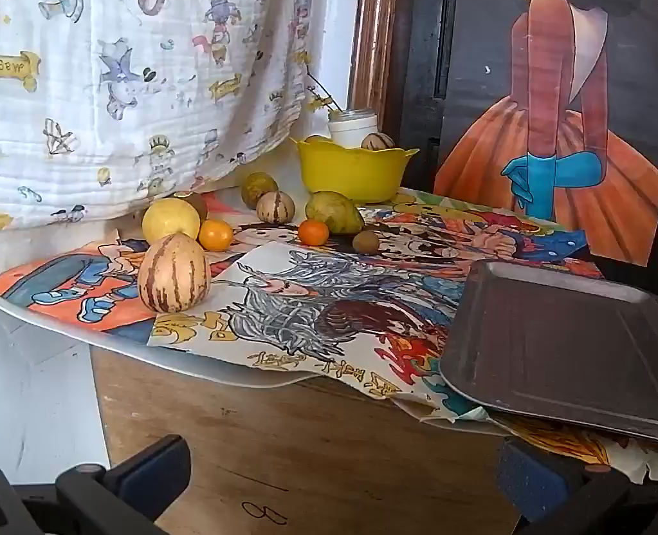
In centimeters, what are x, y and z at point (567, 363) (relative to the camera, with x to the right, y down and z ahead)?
(16.4, 6.2, 29.3)

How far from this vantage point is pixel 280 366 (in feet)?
0.78

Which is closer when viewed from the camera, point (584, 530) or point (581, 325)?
point (584, 530)

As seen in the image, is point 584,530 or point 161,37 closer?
point 584,530

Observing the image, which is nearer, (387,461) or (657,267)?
(387,461)

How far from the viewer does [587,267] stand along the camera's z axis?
0.55 metres

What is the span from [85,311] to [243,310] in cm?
11.0

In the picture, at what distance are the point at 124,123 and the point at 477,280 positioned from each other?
350 mm

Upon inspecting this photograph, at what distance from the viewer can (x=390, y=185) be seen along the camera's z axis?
78.8cm

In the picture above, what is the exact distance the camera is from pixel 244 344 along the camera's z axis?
0.26 m

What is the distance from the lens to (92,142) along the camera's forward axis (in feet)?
1.19

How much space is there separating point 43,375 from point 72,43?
0.30 meters

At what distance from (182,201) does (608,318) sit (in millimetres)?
419

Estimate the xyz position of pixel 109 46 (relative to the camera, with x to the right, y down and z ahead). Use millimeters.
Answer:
(-190, -198, 353)

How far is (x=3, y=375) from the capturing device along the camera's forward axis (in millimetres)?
338

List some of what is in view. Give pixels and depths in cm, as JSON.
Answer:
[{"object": "striped melon", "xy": [175, 273], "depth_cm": 29.7}, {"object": "counter", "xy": [300, 457], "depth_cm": 39.4}]

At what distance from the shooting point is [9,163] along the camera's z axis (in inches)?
11.49

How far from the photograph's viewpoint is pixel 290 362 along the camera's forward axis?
0.785 ft
